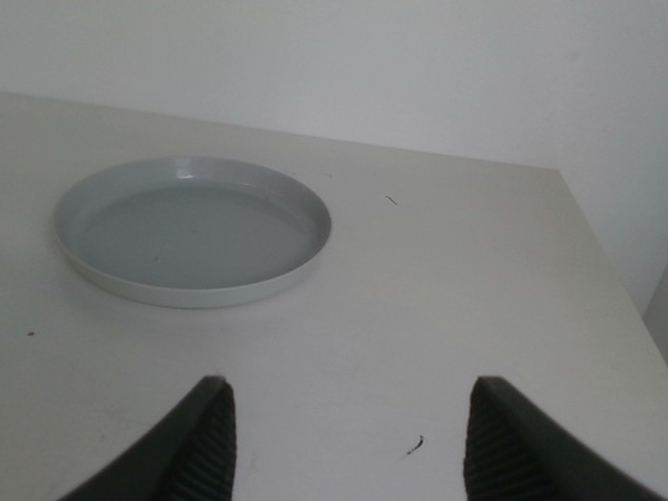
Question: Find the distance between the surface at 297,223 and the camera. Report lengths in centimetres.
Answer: 47.3 centimetres.

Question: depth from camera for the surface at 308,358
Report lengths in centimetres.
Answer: 35.1 centimetres.

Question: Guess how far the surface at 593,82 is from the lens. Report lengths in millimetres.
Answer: 585 millimetres.

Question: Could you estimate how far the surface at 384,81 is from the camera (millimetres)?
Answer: 596 millimetres.

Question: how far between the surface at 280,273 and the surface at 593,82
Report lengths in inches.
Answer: 14.3 inches.

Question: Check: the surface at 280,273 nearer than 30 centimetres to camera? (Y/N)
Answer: N.

